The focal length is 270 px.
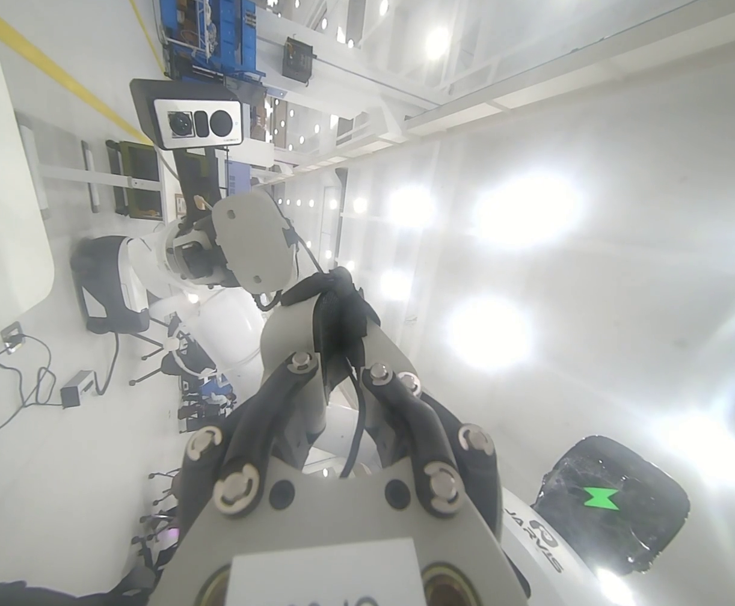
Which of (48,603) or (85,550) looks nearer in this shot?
(48,603)

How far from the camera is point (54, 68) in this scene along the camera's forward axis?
140.8 cm

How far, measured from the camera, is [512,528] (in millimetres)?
355

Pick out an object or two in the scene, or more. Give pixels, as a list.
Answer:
- black strand (361, 422)

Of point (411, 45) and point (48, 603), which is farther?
point (411, 45)

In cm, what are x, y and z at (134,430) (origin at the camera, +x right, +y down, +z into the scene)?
(-225.9, 122.5, 239.5)

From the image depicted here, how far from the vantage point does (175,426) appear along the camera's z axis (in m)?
3.74

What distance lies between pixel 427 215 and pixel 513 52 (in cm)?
238.3

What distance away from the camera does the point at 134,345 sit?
242.8cm

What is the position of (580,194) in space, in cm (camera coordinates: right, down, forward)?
(244.7, -126.7, 334.9)

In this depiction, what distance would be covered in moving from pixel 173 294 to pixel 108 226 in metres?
2.60

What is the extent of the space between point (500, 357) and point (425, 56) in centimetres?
490.6

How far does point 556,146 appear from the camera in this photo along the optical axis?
11.720 ft

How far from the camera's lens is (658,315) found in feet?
9.15

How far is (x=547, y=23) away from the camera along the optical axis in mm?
3660

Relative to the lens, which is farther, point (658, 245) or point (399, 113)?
point (399, 113)

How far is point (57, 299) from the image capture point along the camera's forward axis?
1.41 meters

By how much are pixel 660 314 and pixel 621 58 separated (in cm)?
285.7
